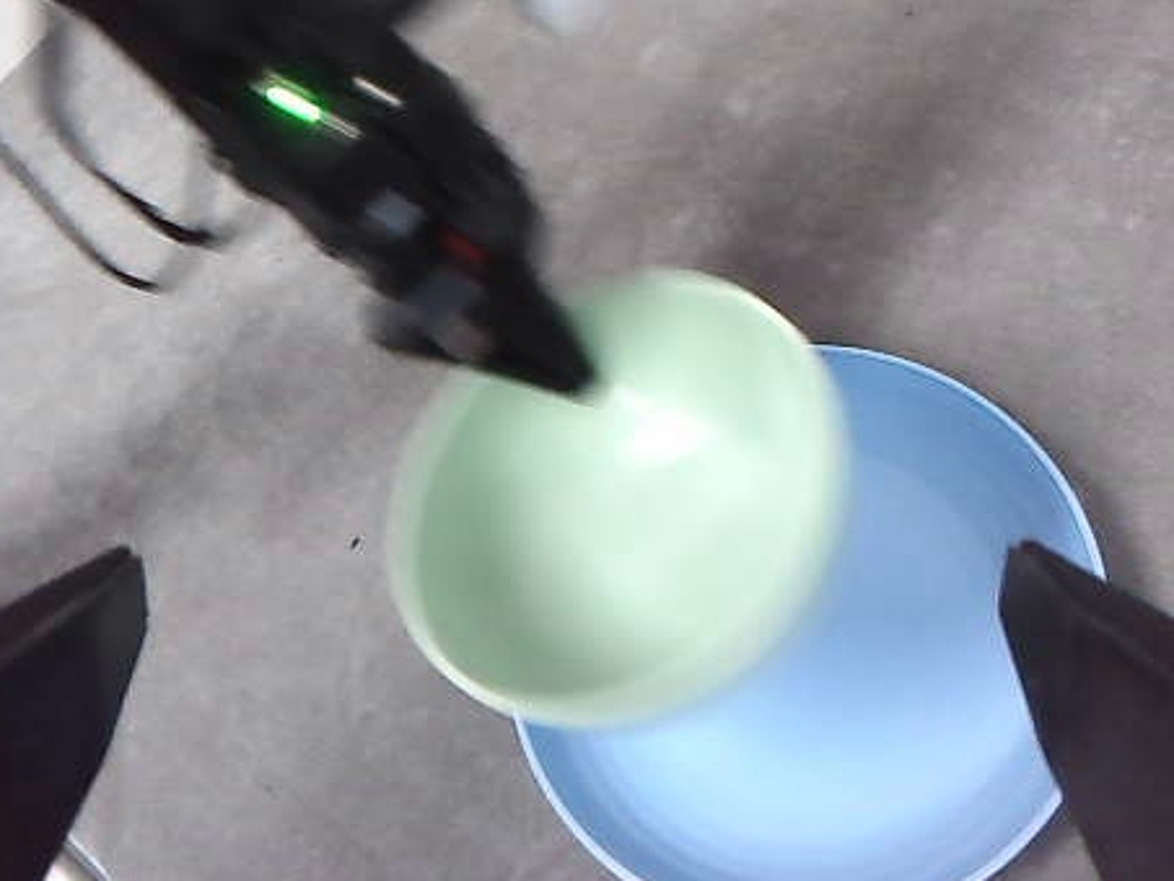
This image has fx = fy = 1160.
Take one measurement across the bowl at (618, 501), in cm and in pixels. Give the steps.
True span ≈ 13.9 cm
Edges: (415, 641), (828, 374)
Span in pixels = sqrt((828 - 415)^2 + (641 - 374)^2) = 492 px
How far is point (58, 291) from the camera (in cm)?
65.1
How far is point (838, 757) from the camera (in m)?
0.375
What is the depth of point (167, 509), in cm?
53.4
